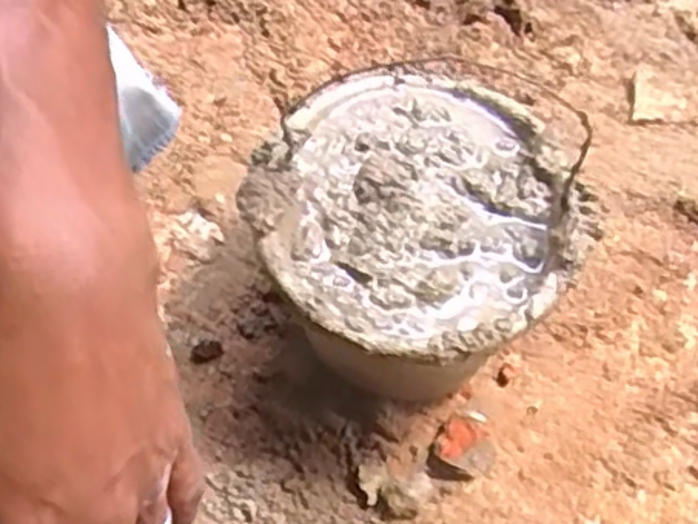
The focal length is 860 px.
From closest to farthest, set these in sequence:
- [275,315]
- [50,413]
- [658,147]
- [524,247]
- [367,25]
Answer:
[50,413]
[524,247]
[275,315]
[658,147]
[367,25]

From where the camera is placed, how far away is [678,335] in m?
0.70

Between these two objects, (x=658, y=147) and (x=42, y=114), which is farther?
(x=658, y=147)

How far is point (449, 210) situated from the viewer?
1.937ft

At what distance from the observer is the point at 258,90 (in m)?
0.82

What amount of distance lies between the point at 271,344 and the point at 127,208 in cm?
41.2

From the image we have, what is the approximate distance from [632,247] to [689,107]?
0.642 feet

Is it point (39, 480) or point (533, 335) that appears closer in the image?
point (39, 480)

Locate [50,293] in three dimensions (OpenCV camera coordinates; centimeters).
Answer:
(-8.8, 0.9, 24.9)

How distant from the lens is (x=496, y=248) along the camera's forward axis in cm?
57.8

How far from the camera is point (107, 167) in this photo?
277 millimetres

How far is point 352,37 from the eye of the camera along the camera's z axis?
2.909 ft

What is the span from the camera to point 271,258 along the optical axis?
1.780 feet

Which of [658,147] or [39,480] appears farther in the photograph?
[658,147]

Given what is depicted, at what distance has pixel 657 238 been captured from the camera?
75.1 centimetres

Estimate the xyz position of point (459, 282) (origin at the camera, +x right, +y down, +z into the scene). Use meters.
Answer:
(0.072, 0.013, 0.558)

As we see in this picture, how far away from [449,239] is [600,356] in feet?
0.65

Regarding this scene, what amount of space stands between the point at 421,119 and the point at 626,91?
1.044ft

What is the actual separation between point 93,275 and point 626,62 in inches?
30.18

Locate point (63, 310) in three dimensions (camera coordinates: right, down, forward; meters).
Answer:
(-0.084, 0.014, 0.250)

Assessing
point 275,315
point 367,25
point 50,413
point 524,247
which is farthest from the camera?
point 367,25

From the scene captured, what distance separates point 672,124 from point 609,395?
0.30 meters

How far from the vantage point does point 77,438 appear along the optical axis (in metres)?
0.26
